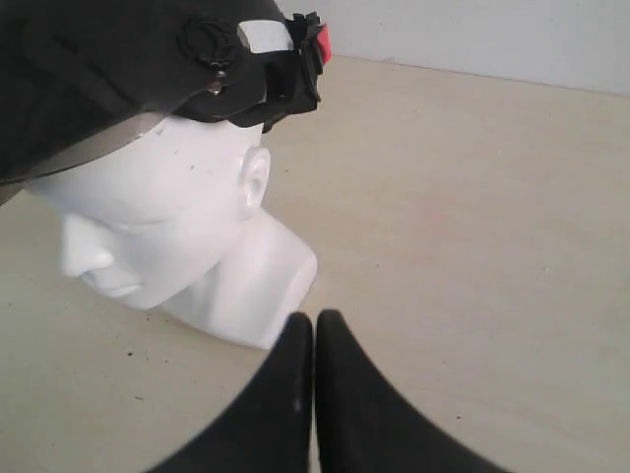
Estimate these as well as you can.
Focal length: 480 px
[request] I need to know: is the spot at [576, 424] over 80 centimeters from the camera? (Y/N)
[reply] N
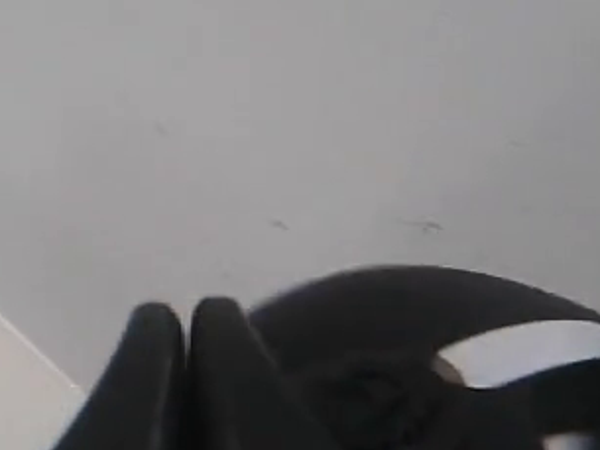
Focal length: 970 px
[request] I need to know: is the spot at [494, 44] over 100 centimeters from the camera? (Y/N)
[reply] N
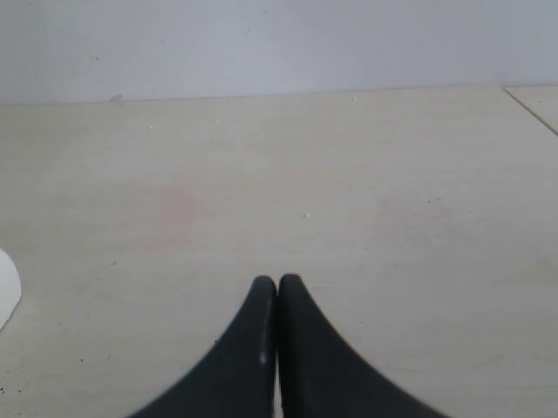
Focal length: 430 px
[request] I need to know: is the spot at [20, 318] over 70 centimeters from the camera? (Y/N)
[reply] N
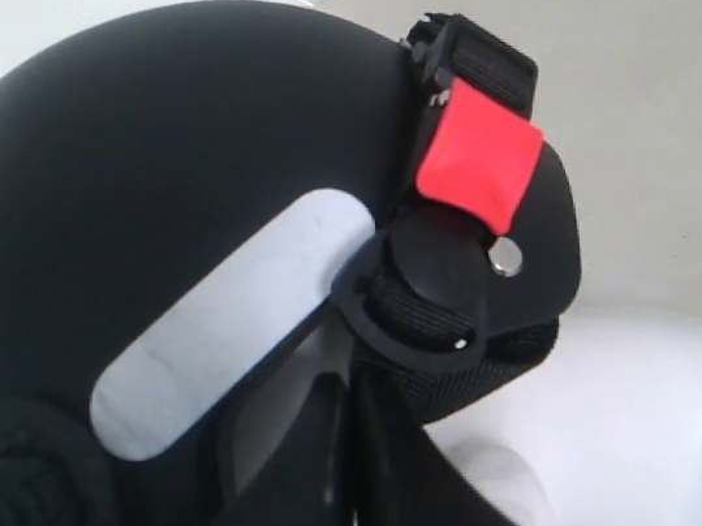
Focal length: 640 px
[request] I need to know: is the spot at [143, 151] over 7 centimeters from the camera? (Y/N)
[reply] Y
